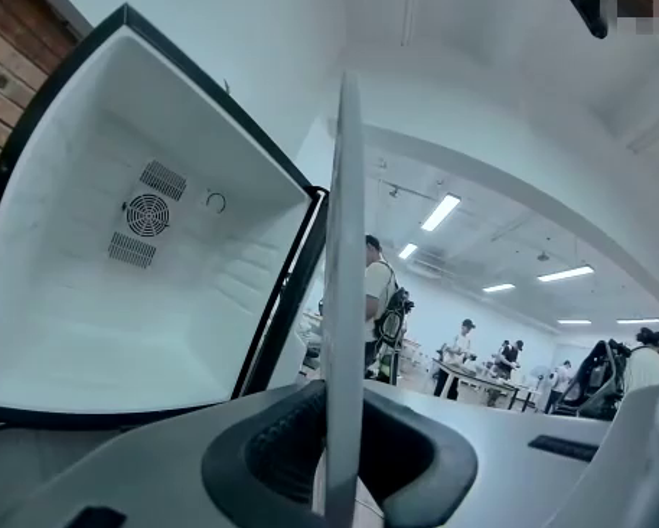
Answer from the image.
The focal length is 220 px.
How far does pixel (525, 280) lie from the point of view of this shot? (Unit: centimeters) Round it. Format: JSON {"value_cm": 369}
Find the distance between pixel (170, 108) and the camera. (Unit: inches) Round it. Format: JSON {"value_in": 8}
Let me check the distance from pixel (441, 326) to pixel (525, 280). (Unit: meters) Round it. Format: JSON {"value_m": 2.10}
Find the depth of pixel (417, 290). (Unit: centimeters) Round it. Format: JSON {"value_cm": 443}
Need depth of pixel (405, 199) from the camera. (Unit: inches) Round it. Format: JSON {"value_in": 140}
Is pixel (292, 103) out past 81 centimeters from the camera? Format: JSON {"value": true}
